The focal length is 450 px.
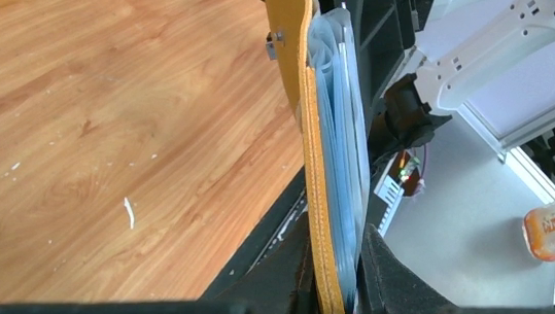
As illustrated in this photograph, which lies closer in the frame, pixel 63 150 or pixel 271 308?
pixel 271 308

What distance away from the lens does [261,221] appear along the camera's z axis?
0.545 metres

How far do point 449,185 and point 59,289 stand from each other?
0.601 metres

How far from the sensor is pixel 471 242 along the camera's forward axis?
71.4 centimetres

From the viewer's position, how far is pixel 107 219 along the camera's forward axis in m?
0.465

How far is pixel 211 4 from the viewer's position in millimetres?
664

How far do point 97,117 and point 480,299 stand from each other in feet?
1.966

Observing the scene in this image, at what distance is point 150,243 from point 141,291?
0.161 feet

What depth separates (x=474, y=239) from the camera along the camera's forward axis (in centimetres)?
72.1

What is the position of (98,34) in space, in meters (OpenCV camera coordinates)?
(-0.204, -0.142, 0.554)

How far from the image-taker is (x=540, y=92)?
31.50 inches

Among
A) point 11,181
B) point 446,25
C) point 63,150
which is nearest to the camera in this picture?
point 11,181

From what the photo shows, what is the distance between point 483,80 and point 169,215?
0.395m

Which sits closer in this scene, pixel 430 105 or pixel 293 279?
pixel 293 279

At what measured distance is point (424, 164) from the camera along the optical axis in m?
0.741

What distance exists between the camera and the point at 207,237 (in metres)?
0.504

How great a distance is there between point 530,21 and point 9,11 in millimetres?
551

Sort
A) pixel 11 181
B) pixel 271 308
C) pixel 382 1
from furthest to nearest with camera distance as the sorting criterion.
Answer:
pixel 11 181
pixel 382 1
pixel 271 308

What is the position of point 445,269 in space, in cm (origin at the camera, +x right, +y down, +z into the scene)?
(26.1, 17.5, 65.6)

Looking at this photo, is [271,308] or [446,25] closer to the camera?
[271,308]

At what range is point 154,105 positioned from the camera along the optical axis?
0.547 m

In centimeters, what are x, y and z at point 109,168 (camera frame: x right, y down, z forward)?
(-17.0, 1.2, 48.8)

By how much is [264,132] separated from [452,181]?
374 mm
